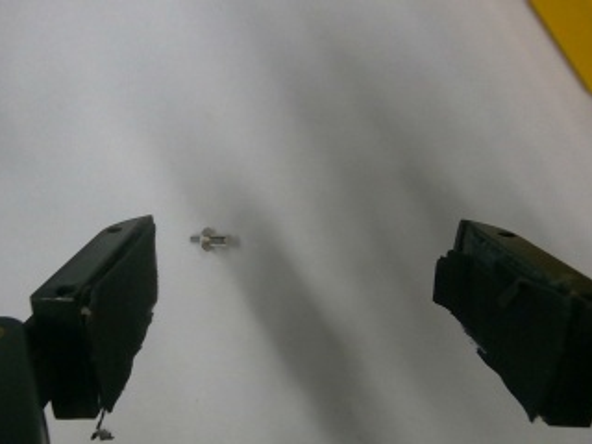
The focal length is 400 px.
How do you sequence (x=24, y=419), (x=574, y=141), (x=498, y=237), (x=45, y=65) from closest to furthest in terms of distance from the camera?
(x=24, y=419), (x=498, y=237), (x=45, y=65), (x=574, y=141)

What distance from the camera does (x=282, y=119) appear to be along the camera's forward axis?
16.5 centimetres

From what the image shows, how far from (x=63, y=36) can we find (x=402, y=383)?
0.649ft

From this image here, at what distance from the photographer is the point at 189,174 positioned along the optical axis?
160 mm

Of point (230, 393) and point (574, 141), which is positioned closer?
point (230, 393)

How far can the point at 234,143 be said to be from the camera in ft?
0.533

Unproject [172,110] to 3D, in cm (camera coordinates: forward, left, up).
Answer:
(16.1, 5.0, 4.6)

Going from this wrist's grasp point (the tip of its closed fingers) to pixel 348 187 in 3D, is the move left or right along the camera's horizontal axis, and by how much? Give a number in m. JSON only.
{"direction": "right", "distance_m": 0.022}

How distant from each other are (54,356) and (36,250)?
0.359 feet

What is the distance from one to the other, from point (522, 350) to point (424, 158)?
10.8 centimetres

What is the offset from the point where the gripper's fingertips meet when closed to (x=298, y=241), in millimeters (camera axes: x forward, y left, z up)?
(50, -2, -1)

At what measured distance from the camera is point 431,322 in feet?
0.548

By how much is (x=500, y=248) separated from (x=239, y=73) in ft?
0.403

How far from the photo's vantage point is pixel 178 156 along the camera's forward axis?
0.160m

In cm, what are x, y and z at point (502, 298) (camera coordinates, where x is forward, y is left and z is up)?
(8.0, -3.9, -1.5)

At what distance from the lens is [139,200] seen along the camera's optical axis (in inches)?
6.18

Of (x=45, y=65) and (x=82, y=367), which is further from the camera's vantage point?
(x=45, y=65)

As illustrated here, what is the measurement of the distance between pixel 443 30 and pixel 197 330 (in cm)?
16.1

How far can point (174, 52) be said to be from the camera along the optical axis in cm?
16.2

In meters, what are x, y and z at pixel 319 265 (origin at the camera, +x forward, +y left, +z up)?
(0.164, -0.009, -0.018)

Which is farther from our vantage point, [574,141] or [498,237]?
[574,141]

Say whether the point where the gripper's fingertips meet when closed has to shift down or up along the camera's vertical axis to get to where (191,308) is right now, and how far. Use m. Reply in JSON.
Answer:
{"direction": "down", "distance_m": 0.028}

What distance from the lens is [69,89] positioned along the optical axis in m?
0.156

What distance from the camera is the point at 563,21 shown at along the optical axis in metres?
0.169

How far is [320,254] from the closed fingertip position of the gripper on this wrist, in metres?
0.053

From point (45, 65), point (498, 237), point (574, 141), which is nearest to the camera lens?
point (498, 237)

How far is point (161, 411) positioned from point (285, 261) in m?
0.076
